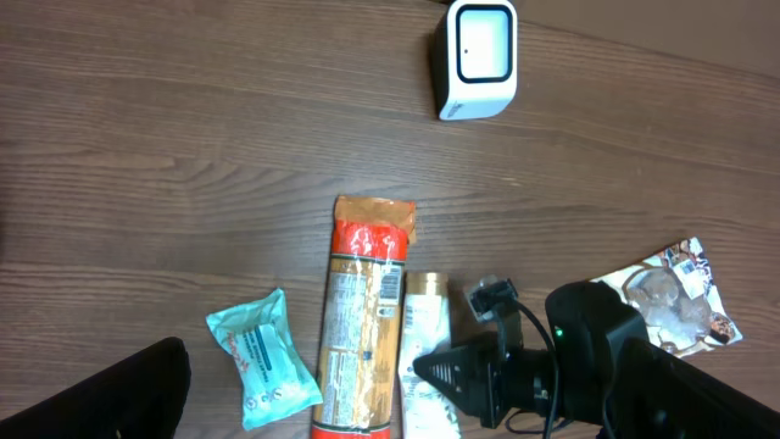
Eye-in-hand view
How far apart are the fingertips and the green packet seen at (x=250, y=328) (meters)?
0.354 m.
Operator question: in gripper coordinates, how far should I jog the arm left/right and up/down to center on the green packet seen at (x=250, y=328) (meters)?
Left by 0.147 m, down by 0.207 m.
